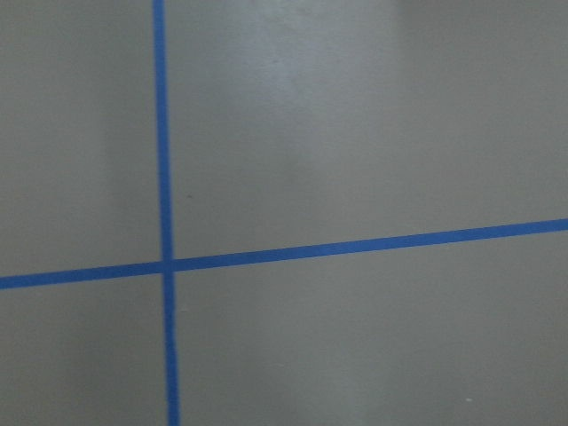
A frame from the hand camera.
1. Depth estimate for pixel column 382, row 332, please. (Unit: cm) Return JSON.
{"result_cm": 34.1}
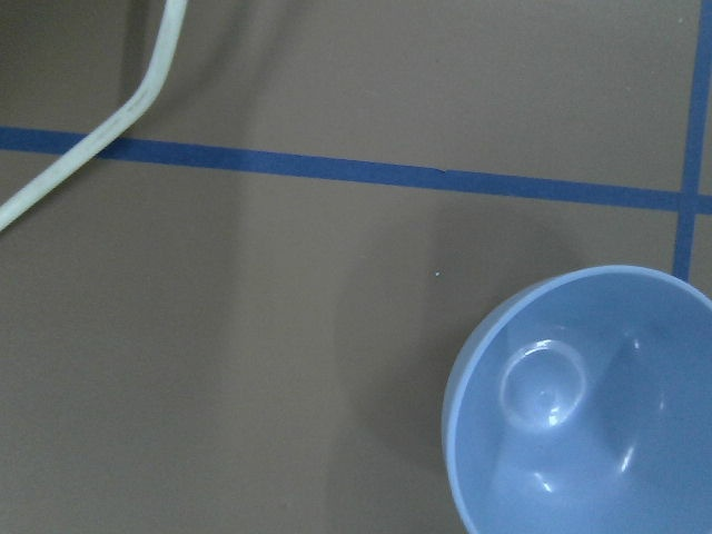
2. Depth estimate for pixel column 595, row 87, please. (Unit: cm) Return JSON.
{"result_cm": 25.5}
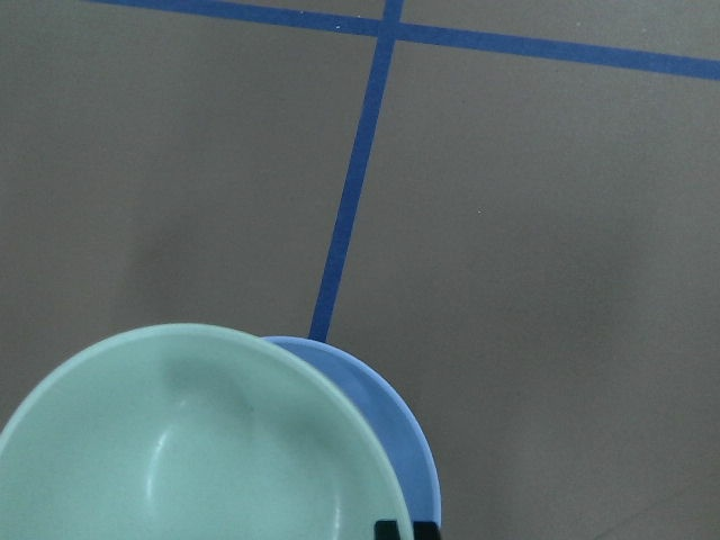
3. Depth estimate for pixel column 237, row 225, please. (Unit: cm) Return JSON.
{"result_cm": 29.0}
